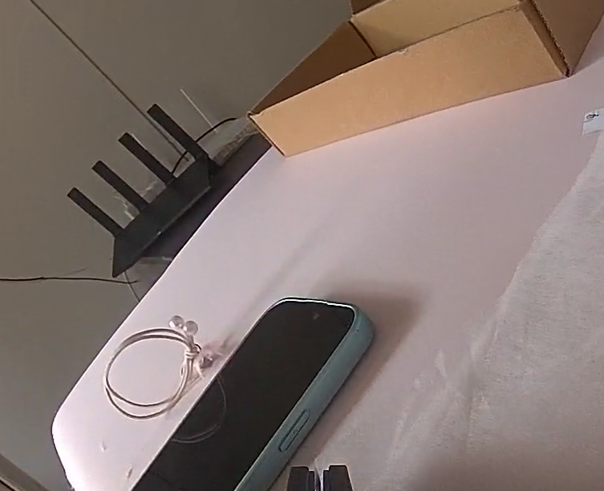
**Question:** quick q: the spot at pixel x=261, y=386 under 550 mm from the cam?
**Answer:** yes

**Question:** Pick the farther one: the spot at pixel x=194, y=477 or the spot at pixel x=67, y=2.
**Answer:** the spot at pixel x=67, y=2

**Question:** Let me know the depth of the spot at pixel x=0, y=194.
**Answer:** roughly 1336 mm

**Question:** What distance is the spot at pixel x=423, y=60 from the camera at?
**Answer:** roughly 346 mm

